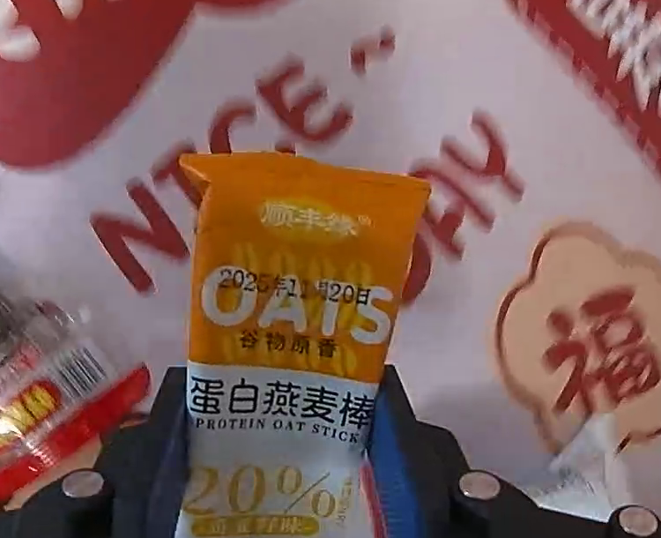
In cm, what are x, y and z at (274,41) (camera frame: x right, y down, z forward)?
(-1.9, -8.0, 17.9)

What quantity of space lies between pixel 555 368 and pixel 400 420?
0.098 metres

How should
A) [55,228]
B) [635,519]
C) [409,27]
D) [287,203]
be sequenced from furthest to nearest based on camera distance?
[409,27], [55,228], [287,203], [635,519]

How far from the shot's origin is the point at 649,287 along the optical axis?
0.182 meters

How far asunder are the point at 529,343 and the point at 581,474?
5.1 centimetres

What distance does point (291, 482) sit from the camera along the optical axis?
0.108m

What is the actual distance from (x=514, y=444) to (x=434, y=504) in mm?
104

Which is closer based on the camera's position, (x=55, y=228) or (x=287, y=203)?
(x=287, y=203)

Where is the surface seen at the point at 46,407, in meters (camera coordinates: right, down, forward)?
(-0.087, 0.044, 0.147)

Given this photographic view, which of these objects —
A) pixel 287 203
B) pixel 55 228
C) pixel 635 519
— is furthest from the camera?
pixel 55 228

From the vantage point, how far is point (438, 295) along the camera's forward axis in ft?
0.568

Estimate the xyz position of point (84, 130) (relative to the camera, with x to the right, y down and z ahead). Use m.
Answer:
(-0.084, -0.047, 0.168)

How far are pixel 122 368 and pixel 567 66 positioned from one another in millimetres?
197

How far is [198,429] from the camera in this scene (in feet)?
0.338

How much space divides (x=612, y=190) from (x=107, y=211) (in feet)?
0.596

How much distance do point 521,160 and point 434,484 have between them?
133mm

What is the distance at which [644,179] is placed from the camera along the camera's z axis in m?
0.187

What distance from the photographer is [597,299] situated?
17.9cm

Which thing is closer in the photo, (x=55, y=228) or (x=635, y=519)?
(x=635, y=519)

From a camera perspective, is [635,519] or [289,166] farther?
[289,166]

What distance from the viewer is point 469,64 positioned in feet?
0.607

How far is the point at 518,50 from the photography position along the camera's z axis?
0.618ft

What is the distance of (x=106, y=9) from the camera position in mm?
175
